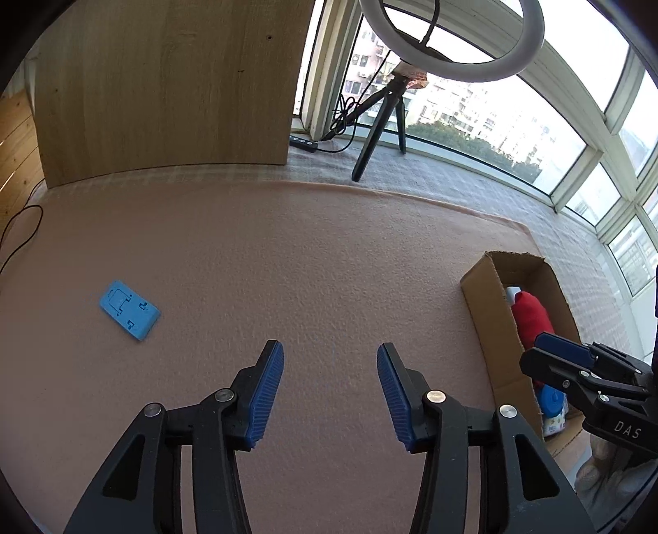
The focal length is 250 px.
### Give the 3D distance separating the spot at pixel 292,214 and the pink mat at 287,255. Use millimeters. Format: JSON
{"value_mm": 66}

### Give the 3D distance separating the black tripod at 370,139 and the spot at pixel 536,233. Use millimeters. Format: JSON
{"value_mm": 488}

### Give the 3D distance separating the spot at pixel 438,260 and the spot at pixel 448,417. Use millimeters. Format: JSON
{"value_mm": 286}

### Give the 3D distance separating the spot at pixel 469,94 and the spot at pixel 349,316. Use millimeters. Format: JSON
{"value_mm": 575}

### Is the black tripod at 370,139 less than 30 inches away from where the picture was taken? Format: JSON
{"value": true}

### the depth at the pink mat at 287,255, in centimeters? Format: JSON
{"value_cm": 27.3}

